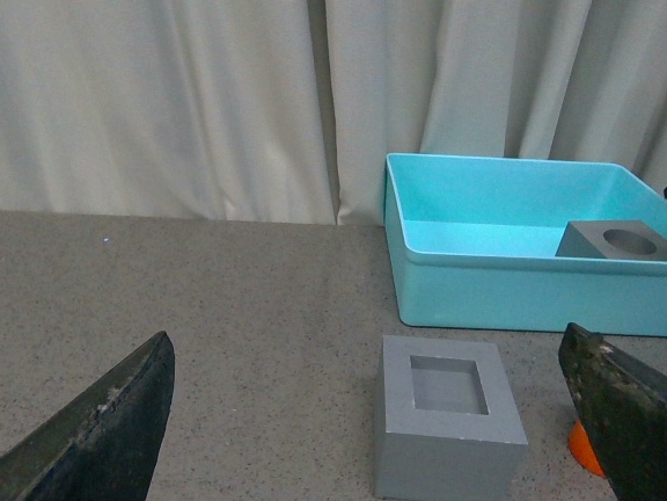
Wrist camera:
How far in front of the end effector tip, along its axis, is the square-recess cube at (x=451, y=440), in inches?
4.6 inches.

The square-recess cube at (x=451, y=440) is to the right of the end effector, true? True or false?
True.

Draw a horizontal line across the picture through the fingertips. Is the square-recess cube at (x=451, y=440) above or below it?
Below.

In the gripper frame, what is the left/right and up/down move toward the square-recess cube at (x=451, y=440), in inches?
2.9 inches right, 7.1 inches down.

